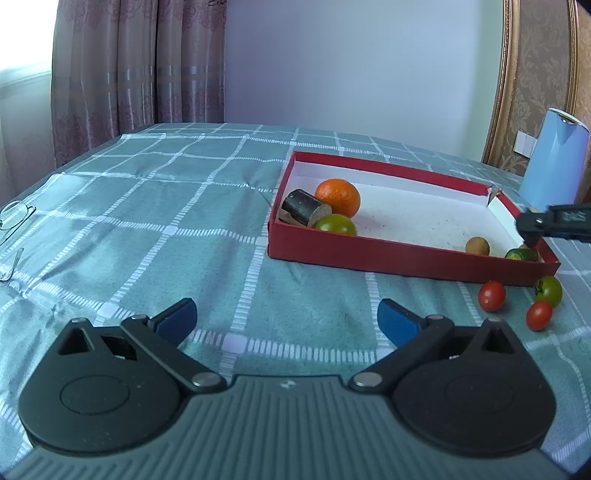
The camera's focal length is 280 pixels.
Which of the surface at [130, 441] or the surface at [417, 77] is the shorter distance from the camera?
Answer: surface at [130, 441]
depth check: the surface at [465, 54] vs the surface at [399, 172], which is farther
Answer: surface at [465, 54]
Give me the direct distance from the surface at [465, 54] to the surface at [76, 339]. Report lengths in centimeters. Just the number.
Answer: 127.8
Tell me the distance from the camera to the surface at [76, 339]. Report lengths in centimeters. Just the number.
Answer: 7.0
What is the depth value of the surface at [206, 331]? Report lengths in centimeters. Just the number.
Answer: 15.1
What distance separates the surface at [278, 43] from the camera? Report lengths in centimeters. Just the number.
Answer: 99.2
